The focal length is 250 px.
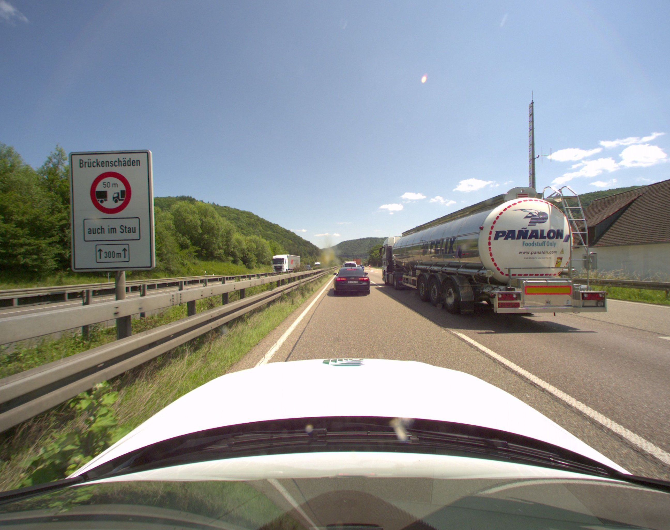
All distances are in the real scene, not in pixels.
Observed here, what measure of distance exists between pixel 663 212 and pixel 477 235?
61.6 ft

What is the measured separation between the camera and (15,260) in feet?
60.1

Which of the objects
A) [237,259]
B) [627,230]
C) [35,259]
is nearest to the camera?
[627,230]

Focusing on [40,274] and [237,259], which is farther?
[237,259]

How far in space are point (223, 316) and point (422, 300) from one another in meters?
8.29

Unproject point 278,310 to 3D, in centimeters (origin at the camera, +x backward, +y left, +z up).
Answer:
(-771, 189, -141)

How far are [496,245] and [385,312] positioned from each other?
3.61m

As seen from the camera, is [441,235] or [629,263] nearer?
[441,235]

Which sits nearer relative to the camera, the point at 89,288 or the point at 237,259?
the point at 89,288

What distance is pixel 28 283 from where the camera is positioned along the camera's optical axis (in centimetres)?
1937

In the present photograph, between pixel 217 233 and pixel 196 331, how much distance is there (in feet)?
164

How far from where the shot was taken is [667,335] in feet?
16.7

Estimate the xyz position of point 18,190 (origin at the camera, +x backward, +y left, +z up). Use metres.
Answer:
(-20.63, 26.38, 5.90)

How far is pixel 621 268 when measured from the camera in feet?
55.3

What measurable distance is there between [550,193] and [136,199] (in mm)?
8698

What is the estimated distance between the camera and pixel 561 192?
6290 millimetres

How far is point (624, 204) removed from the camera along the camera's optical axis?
18219mm

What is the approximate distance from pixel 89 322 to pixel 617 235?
26206mm

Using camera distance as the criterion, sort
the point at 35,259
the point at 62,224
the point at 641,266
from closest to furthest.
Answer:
the point at 641,266 < the point at 35,259 < the point at 62,224

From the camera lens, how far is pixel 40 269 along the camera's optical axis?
19865 mm

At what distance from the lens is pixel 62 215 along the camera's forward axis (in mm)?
21310

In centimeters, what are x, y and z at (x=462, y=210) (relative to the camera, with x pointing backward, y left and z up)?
(-840, -411, 176)

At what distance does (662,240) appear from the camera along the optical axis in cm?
1406
